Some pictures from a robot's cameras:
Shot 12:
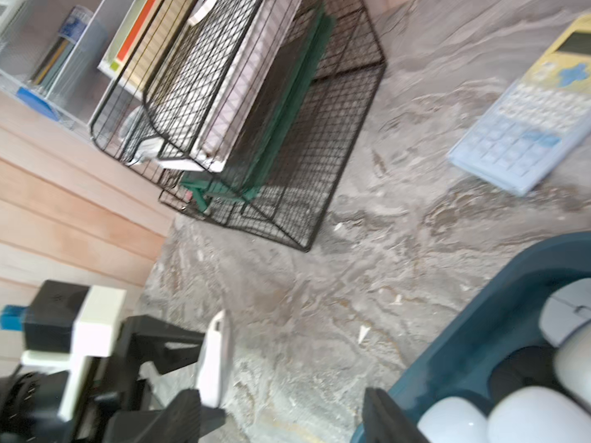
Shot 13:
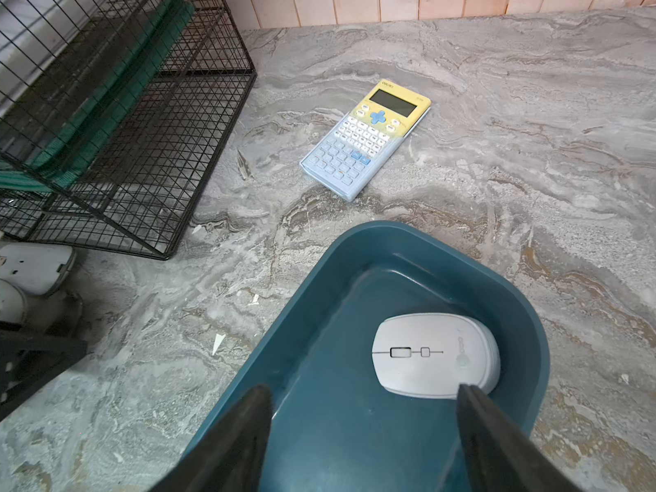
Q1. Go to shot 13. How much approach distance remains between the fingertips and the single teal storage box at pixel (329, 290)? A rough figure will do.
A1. Around 13 centimetres.

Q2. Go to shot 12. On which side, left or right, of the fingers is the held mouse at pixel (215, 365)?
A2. Left.

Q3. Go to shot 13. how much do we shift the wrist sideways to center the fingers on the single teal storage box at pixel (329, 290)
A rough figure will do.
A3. Left 3 centimetres.

